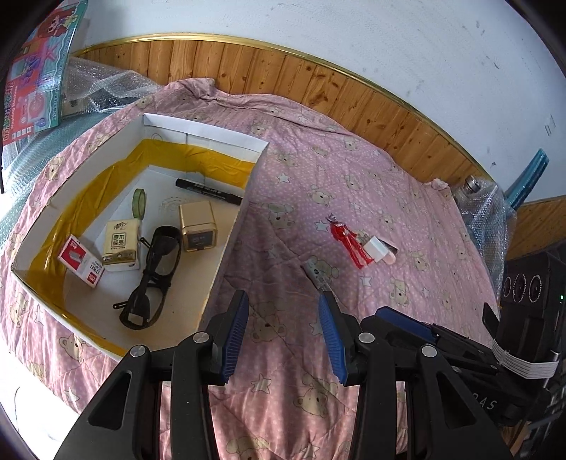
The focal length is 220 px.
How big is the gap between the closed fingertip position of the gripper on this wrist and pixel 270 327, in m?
0.159

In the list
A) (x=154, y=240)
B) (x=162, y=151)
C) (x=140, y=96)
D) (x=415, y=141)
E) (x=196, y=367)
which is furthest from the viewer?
(x=415, y=141)

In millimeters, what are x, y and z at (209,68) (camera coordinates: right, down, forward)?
(-224, -528, 485)

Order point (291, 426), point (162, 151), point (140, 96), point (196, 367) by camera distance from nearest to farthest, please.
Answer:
1. point (196, 367)
2. point (291, 426)
3. point (162, 151)
4. point (140, 96)

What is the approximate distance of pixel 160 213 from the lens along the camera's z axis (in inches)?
12.22

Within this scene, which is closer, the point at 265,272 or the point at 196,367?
the point at 196,367

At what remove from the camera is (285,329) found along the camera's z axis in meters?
0.264

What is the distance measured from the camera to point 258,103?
555mm

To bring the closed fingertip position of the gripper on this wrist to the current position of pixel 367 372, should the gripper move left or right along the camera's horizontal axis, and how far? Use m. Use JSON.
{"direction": "right", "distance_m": 0.029}

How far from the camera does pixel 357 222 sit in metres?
0.439

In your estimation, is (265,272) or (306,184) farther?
(306,184)

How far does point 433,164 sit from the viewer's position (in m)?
0.637

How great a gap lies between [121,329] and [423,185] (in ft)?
3.105

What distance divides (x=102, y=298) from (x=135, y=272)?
2.57 inches

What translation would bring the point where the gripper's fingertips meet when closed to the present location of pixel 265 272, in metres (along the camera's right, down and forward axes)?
(-0.024, 0.012, 0.177)

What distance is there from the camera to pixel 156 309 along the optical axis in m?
0.231

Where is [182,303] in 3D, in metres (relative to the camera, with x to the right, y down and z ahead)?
(-0.129, 0.082, 0.249)

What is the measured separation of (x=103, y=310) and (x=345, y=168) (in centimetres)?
60.6

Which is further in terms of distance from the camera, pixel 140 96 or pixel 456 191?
pixel 456 191

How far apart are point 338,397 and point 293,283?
7.19 inches

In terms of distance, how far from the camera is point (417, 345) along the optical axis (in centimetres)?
10.6

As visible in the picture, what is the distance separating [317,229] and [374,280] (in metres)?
0.141

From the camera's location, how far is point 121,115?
36.3 centimetres

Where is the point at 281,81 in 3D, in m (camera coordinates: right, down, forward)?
(-0.006, -0.468, 0.518)

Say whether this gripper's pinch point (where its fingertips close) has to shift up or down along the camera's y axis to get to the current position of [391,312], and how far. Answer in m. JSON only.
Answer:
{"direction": "down", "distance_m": 0.028}

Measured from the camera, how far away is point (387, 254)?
0.393 m

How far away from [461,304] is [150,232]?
705mm
